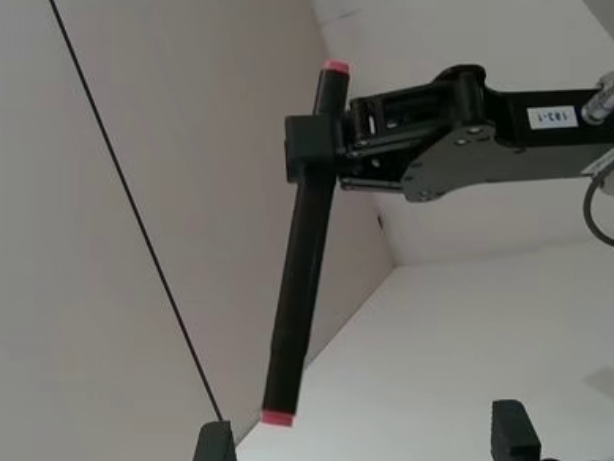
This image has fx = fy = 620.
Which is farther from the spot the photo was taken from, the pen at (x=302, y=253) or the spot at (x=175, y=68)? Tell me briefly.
The spot at (x=175, y=68), I'd say.
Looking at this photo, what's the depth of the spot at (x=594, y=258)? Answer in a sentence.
I'd say 72.8 cm.
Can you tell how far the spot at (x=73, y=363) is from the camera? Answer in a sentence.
The depth is 44.9 cm.
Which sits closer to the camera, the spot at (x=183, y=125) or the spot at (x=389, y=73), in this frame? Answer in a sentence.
That's the spot at (x=183, y=125).
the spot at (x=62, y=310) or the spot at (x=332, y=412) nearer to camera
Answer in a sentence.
The nearer one is the spot at (x=62, y=310).
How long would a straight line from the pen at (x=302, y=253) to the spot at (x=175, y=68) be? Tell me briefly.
Roughly 37.7 cm.
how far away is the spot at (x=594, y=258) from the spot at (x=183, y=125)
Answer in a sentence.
That's roughly 49.9 cm.
